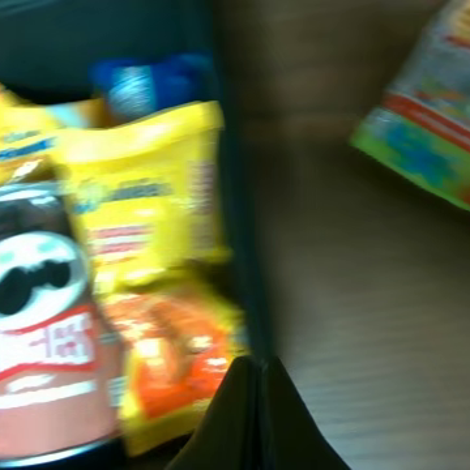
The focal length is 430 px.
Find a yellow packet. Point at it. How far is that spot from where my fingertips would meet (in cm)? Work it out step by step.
Where the fingertips would meet: pixel (249, 388), depth ≈ 9.5 cm
Yellow packet: pixel (131, 165), depth ≈ 15.1 cm
Ahead = object depth - fingertip depth = 15.1 - 9.5 = 5.6 cm
Right of the fingertips ≈ -4.2 cm
Down from the fingertips ≈ -5.9 cm
Distance = sqrt(ahead^2 + right^2 + down^2) = sqrt(5.6^2 + (-4.2)^2 + (-5.9)^2) = 9.2 cm
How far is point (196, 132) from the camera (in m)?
0.150
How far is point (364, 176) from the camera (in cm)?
22.2
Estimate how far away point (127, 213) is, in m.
0.150
